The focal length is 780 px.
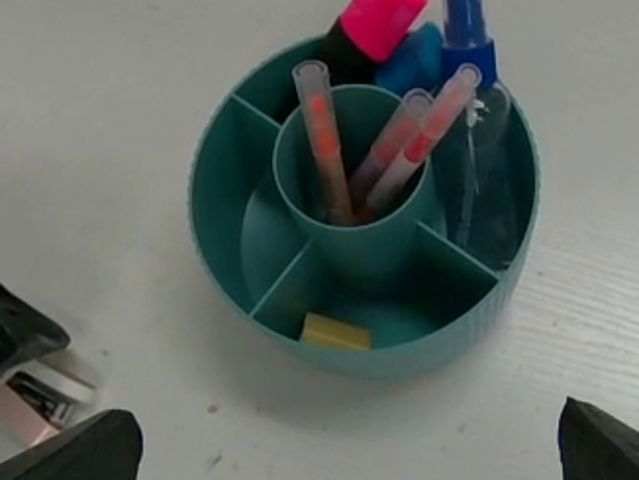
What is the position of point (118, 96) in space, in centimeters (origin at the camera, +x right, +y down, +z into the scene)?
(-11.8, -8.3, 47.8)

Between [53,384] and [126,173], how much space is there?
13.0 cm

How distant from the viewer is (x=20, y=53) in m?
0.50

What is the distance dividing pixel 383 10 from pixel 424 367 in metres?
0.16

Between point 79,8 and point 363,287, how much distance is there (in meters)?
0.28

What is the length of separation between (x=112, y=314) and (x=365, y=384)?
5.74 inches

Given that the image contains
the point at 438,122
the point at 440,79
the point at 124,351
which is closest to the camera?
the point at 438,122

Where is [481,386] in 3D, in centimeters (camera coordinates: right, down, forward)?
(8.1, 7.4, 37.9)

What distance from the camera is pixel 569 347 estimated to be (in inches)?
14.85

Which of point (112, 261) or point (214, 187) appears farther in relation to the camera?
point (112, 261)

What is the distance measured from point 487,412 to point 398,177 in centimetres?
13.8

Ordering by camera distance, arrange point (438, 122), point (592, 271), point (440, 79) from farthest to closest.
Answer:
point (592, 271), point (440, 79), point (438, 122)

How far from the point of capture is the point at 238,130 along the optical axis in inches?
14.52

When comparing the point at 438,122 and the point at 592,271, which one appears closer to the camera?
the point at 438,122

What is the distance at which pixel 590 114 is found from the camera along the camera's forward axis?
16.46 inches

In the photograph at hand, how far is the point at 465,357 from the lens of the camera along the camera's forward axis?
1.264ft

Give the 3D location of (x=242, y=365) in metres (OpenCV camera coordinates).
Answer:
(-0.040, 0.066, 0.407)

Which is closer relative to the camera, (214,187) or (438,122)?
(438,122)

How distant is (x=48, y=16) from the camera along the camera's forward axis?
508 mm

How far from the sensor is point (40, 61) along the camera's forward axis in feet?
1.63

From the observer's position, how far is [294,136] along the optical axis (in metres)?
0.32

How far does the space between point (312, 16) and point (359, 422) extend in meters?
0.24

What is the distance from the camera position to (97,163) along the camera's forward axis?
46.6 cm
